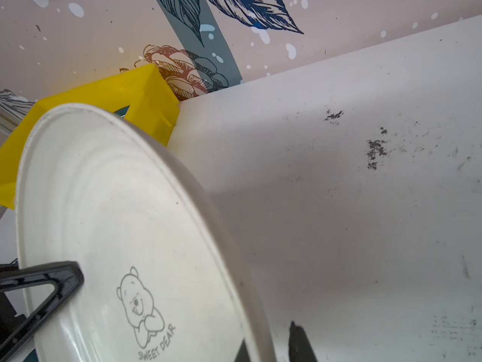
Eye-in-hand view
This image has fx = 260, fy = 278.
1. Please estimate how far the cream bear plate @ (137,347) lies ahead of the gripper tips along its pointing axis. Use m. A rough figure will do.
0.03 meters.
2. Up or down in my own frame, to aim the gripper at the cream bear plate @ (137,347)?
Down.
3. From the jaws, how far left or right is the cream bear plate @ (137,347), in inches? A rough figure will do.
Left 3 inches.
